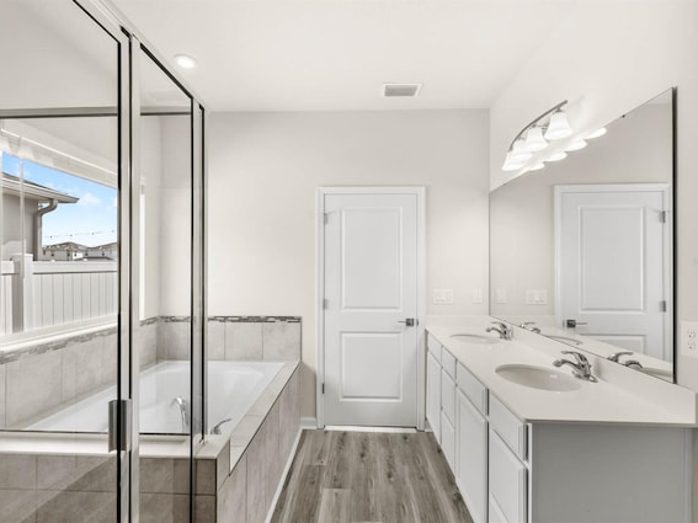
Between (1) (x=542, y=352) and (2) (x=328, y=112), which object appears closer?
(1) (x=542, y=352)

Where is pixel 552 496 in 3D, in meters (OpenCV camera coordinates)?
(0.71, 0.82, 1.30)

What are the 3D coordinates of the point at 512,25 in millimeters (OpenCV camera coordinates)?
(893, -1292, 2028)

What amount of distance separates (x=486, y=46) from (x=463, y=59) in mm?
172

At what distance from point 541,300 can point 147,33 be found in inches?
109

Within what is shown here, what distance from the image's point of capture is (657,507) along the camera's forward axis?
50.8 inches

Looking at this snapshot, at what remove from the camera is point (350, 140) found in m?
3.13

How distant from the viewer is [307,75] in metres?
2.55

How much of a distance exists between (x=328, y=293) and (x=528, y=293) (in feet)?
4.99

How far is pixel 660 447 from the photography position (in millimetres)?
1294

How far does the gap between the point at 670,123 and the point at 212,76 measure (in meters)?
2.58

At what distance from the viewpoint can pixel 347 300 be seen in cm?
311

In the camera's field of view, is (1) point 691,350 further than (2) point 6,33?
Yes

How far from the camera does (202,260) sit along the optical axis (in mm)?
1511

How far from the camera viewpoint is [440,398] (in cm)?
263

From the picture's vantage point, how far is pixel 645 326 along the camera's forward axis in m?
1.49

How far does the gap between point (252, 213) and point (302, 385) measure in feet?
4.98

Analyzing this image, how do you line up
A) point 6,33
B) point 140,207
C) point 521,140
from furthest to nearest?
point 521,140
point 140,207
point 6,33

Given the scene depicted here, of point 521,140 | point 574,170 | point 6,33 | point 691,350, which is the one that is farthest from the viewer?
point 521,140

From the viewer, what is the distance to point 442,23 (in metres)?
2.00

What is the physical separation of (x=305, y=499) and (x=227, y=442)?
1017 millimetres

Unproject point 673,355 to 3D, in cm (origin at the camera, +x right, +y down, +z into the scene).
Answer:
(116, 33, 134)

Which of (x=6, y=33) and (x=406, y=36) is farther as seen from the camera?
(x=406, y=36)
